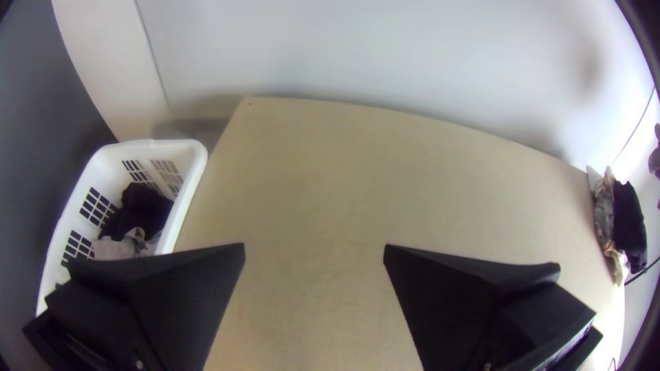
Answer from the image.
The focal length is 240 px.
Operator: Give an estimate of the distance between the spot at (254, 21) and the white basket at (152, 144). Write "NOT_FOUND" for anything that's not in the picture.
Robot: about 348 mm
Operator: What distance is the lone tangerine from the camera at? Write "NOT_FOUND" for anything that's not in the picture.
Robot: NOT_FOUND
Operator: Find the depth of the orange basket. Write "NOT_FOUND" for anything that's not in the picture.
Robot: NOT_FOUND
